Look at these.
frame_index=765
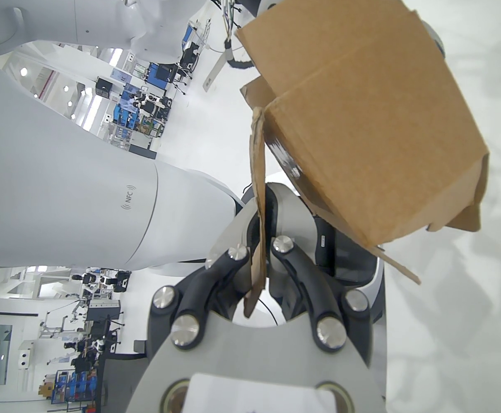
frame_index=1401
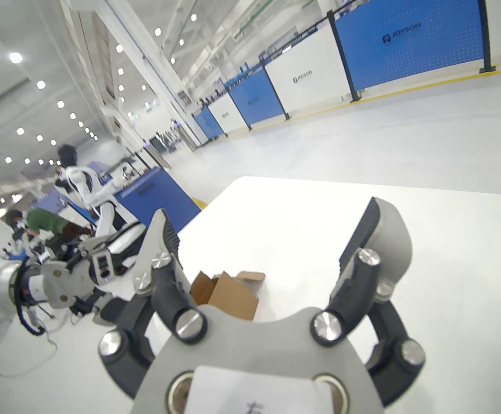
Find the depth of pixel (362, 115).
2401 mm
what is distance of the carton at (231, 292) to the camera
345 mm
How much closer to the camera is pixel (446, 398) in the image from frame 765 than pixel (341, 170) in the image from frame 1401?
1560 mm
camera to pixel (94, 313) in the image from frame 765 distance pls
4116 mm
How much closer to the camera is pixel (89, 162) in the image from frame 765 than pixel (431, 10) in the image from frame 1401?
1368 mm
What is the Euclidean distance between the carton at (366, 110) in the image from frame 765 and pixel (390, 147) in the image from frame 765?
19 mm
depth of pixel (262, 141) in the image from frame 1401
3619 mm
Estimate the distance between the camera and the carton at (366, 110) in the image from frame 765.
81 mm
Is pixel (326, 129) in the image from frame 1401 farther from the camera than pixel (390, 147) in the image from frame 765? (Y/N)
Y
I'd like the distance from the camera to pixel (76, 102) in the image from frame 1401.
5026 mm
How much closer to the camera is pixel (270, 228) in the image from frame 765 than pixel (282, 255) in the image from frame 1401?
340 mm
